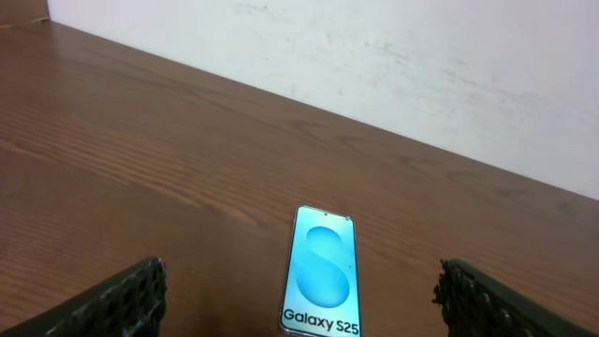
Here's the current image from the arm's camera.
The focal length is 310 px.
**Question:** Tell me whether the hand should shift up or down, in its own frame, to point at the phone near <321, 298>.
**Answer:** Down

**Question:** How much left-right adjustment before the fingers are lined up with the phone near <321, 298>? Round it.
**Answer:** Right: 2 cm

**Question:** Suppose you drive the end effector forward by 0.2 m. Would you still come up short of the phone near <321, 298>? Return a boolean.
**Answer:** False

